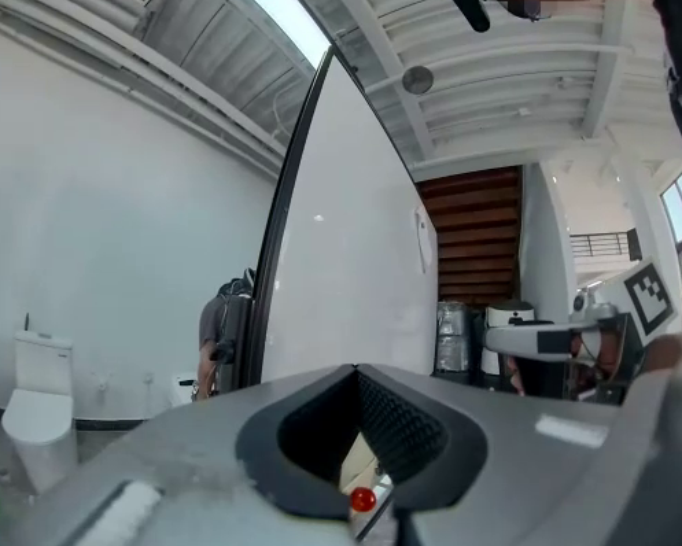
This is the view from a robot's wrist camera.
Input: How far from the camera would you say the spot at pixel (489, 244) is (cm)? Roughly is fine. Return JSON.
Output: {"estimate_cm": 231}
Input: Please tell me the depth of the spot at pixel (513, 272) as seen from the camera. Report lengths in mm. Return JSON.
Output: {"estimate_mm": 2411}
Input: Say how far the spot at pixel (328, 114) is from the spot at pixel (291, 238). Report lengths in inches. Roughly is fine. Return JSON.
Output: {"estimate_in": 10}
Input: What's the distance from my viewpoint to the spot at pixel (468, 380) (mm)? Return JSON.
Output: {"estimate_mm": 1960}
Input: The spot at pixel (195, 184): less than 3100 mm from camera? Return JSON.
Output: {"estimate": true}
